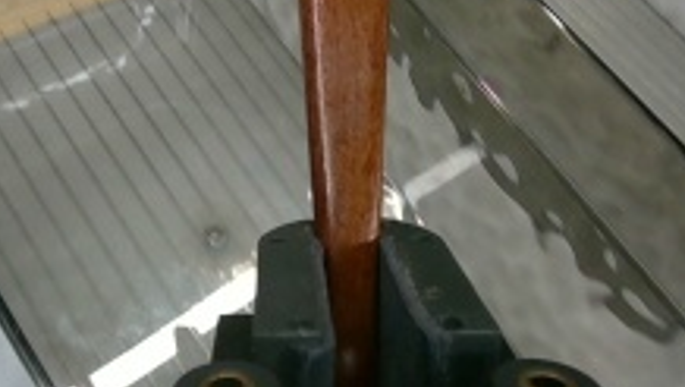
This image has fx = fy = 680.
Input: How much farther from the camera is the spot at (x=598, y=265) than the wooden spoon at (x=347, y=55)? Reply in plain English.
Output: The spot at (x=598, y=265) sits 4.8 inches further back.
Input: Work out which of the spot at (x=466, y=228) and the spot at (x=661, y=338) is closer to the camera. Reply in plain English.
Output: The spot at (x=661, y=338).
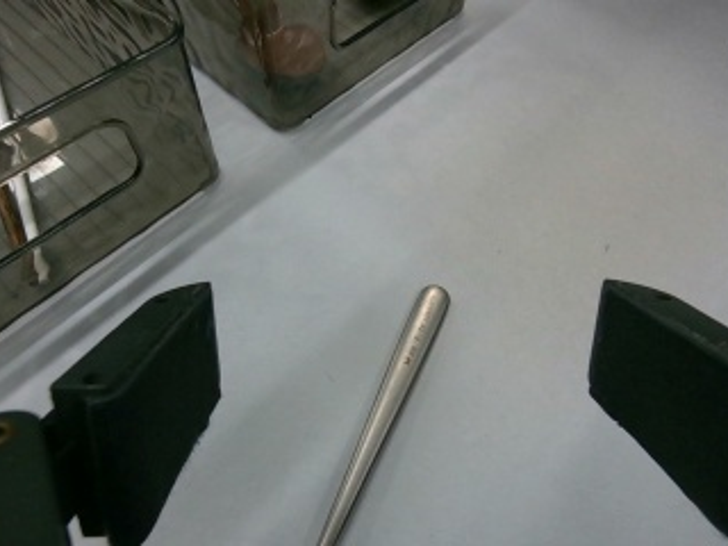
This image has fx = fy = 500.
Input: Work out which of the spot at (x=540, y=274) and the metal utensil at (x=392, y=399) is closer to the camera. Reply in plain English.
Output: The metal utensil at (x=392, y=399).
